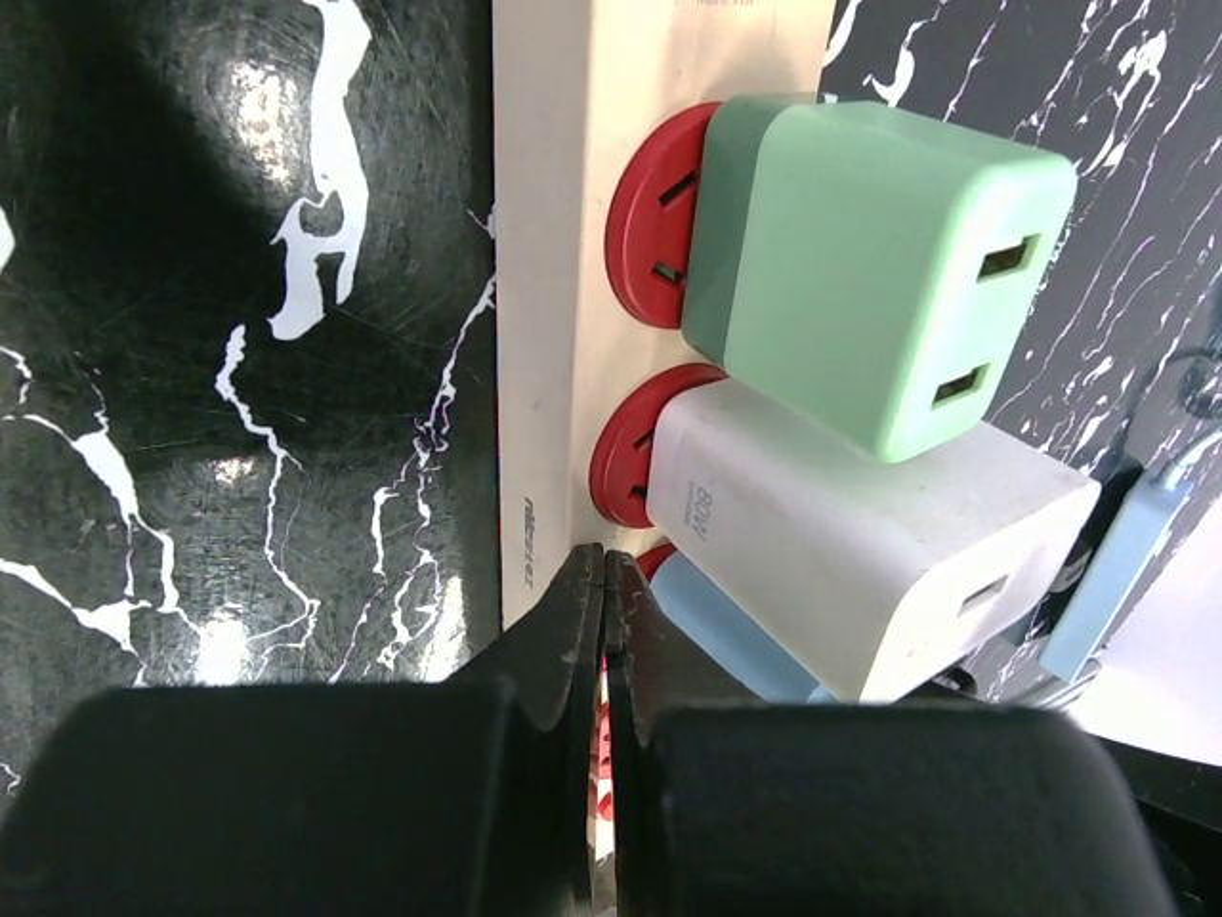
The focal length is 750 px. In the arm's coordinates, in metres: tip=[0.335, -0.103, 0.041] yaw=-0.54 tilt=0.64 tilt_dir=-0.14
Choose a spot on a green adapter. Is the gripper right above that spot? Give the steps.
Green adapter: pixel (871, 243)
Going straight down, the gripper lands at: (523, 478)
Error right in the picture ≈ 0.018 m
Error up in the picture ≈ 0.071 m
Picture right, in the arm's axes = (cos(yaw), sin(yaw)) = (cos(-0.54), sin(-0.54)) = (0.858, -0.514)
Picture up, in the arm's axes = (-sin(yaw), cos(yaw)) = (0.514, 0.858)
Move = error right · picture right + error up · picture up = 0.018 · (0.858, -0.514) + 0.071 · (0.514, 0.858) = (0.052, 0.052) m
Goal = tip + move = (0.335, -0.103) + (0.052, 0.052) = (0.387, -0.051) m
Distance to move = √(0.052² + 0.052²) = 0.074 m
Lined up (within 0.02 m)? 0.074 ≥ 0.02, so no
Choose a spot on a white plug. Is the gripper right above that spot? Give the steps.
White plug: pixel (881, 572)
Going straight down, the gripper lands at: (523, 478)
Error right in the picture ≈ 0.013 m
Error up in the picture ≈ 0.030 m (measured in the arm's xy plane; from this camera angle, the point appears below the landing spot)
Picture right, in the arm's axes = (cos(yaw), sin(yaw)) = (cos(-0.54), sin(-0.54)) = (0.858, -0.514)
Picture up, in the arm's axes = (-sin(yaw), cos(yaw)) = (0.514, 0.858)
Move = error right · picture right + error up · picture up = 0.013 · (0.858, -0.514) + 0.030 · (0.514, 0.858) = (0.027, 0.019) m
Goal = tip + move = (0.335, -0.103) + (0.027, 0.019) = (0.362, -0.084) m
Distance to move = √(0.027² + 0.019²) = 0.033 m
Lined up (within 0.02 m)? 0.033 ≥ 0.02, so no
